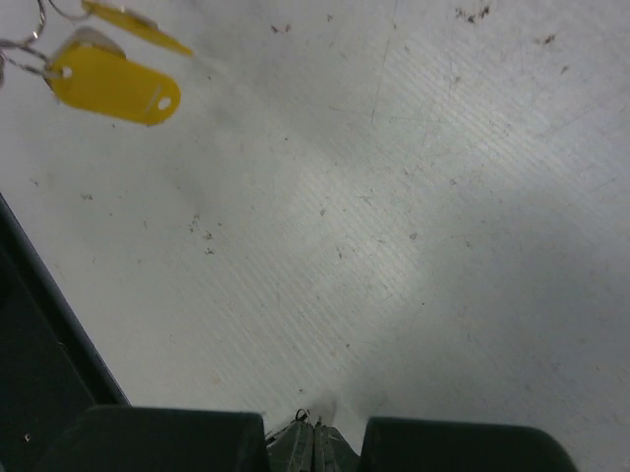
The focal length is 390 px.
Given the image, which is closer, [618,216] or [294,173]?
[618,216]

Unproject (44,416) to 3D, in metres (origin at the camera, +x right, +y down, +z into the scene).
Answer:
(-0.190, 0.129, 0.271)

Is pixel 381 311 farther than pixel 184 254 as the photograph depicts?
No

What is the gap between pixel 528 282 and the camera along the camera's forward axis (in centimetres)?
13.2

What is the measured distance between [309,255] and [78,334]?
0.18 metres

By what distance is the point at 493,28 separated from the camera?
0.13 meters

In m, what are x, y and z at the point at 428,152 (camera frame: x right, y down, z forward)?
(0.042, -0.030, 0.142)

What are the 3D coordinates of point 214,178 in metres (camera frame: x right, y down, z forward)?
(-0.047, -0.027, 0.186)

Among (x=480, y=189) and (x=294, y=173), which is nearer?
(x=480, y=189)

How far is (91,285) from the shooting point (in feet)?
0.77

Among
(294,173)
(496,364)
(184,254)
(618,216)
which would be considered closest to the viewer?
(618,216)

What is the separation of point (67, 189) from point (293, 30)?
0.561 ft

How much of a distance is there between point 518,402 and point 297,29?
6.58 inches

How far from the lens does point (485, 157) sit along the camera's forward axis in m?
0.13

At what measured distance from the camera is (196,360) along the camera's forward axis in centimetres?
20.3

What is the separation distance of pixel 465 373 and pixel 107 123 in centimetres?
21.7

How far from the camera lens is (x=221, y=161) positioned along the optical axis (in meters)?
0.18

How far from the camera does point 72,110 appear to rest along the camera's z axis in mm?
226

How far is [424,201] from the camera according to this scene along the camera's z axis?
145mm

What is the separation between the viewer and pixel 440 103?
0.14m

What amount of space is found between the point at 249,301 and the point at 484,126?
12.4 centimetres

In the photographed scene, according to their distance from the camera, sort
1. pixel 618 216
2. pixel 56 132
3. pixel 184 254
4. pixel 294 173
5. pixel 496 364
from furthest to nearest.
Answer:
pixel 56 132 > pixel 184 254 > pixel 294 173 > pixel 496 364 > pixel 618 216

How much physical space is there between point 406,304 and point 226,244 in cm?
8.8
